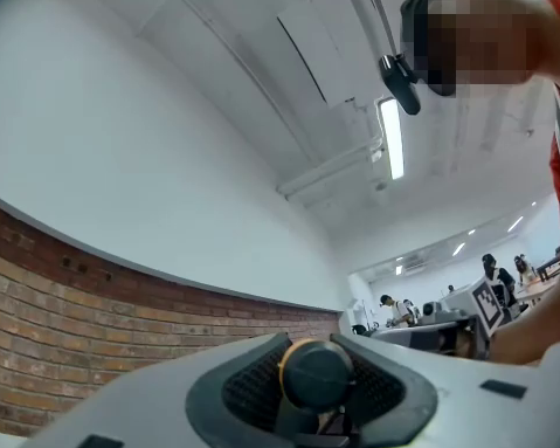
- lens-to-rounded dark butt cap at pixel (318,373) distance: 0.06 m
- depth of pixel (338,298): 2.73 m
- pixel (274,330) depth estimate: 1.34 m
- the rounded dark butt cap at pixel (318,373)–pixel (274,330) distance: 1.52 m
